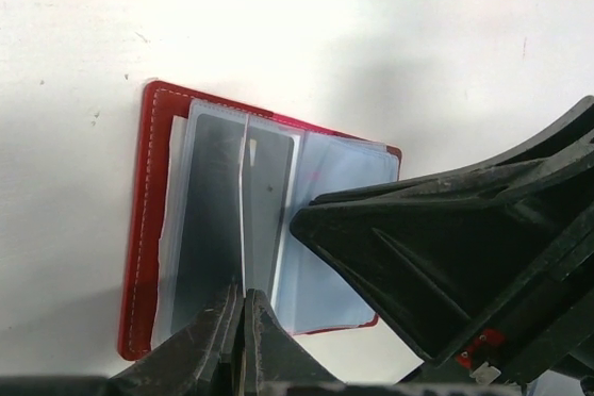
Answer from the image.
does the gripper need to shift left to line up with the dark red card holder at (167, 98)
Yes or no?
Yes.
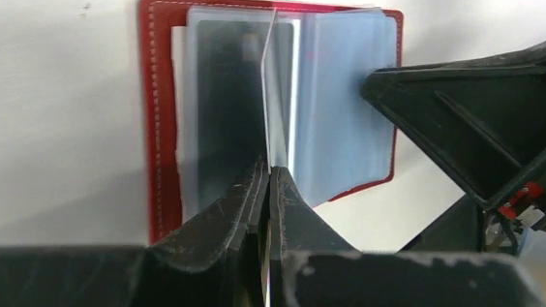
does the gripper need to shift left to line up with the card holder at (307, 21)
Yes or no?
No.
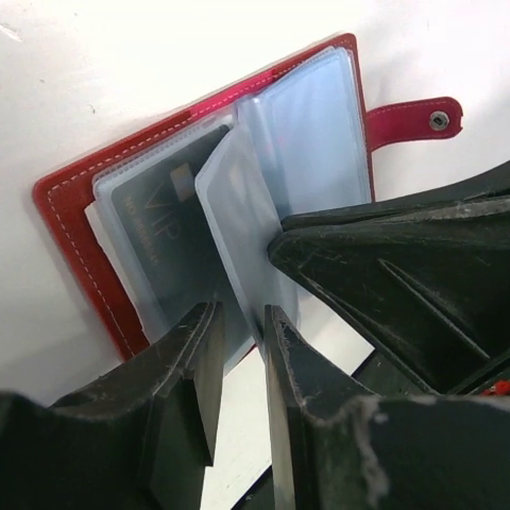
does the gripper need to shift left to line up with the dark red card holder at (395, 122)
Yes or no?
No.
